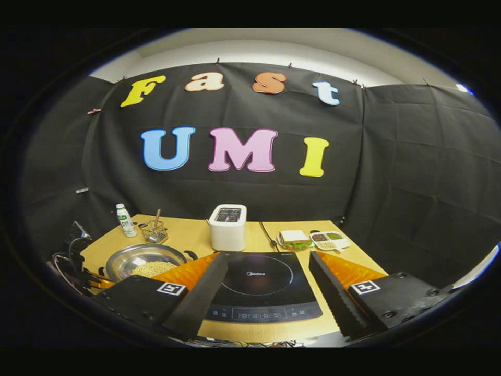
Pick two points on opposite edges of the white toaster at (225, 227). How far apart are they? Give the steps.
Actual size ≈ 12.0 cm
Edges: (209, 227), (245, 228)
Apparent size = √((245 - 209)² + (228 - 227)²) = 36 px
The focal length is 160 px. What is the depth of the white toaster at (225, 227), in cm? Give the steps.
Distance = focal length × actual size / apparent size = 160 × 12.0 / 36 = 53.3 cm
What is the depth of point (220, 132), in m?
0.698
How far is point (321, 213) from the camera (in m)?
0.941
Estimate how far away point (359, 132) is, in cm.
79.9
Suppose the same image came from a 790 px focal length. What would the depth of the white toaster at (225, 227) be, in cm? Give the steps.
Distance = focal length × actual size / apparent size = 790 × 12.0 / 36 = 263.3 cm
